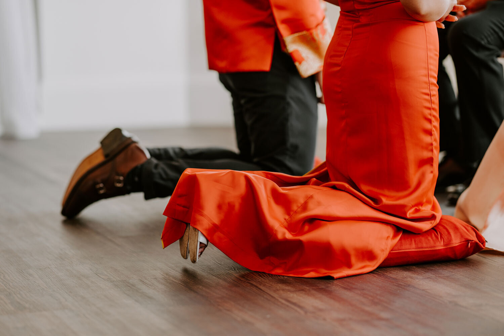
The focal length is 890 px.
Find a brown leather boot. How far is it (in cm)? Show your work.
Location: (102, 172)
Edges: (62, 214), (135, 137)
Size in pixels = sqrt((135 - 62)**2 + (214 - 137)**2) = 106 px
Physical size ~ 26.2 cm
Depth = focal length * physical size / size in pixels = 890 * 26.2 / 106 = 220.0 cm
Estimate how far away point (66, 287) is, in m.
1.790
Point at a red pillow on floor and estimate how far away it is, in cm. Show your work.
Location: (436, 244)
Edges: (378, 266), (480, 234)
Size in pixels = sqrt((480 - 378)**2 + (266 - 234)**2) = 107 px
Physical size ~ 22.5 cm
Depth = focal length * physical size / size in pixels = 890 * 22.5 / 107 = 187.1 cm
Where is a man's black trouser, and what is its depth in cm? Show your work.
Location: (256, 130)
Edges: (133, 190), (315, 93)
Size in pixels = sqrt((315 - 133)**2 + (190 - 93)**2) = 206 px
Physical size ~ 50.5 cm
Depth = focal length * physical size / size in pixels = 890 * 50.5 / 206 = 218.2 cm
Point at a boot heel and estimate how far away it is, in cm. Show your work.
Location: (115, 141)
Edges: (101, 149), (128, 132)
Size in pixels = sqrt((128 - 101)**2 + (149 - 132)**2) = 32 px
Physical size ~ 7.9 cm
Depth = focal length * physical size / size in pixels = 890 * 7.9 / 32 = 219.7 cm
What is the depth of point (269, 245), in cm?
181.2
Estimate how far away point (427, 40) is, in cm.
181.9
